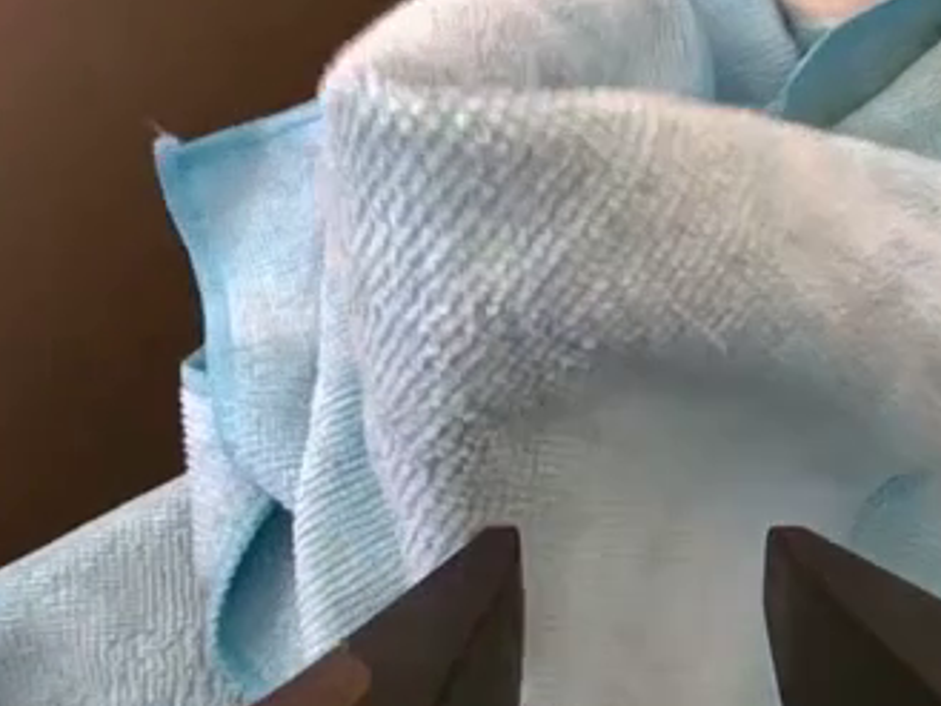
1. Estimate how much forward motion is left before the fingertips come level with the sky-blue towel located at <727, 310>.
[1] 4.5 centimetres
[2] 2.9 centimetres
2
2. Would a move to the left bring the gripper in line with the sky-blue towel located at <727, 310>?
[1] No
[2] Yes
1
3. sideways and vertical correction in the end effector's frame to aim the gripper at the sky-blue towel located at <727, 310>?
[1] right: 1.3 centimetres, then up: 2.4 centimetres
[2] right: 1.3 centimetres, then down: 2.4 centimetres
1
